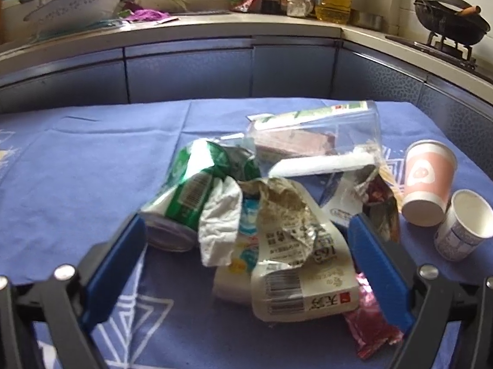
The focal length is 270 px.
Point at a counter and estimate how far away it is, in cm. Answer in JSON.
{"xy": [192, 25], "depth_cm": 65.2}
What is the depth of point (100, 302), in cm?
6.4
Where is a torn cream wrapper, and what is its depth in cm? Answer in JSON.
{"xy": [297, 264], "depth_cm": 17.4}
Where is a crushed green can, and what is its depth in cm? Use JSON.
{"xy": [195, 190], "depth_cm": 20.1}
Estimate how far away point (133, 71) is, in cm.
64.0
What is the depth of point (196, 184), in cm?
20.3
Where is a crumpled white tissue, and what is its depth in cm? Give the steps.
Pixel: (221, 221)
Opposite edges: (199, 218), (239, 225)
Span in the image = sqrt((239 - 199)**2 + (225 - 218)**2) = 41 px
Actual span ~ 2.9 cm
Depth = focal length * actual span / span in the image = 270 * 2.9 / 41 = 19.1 cm
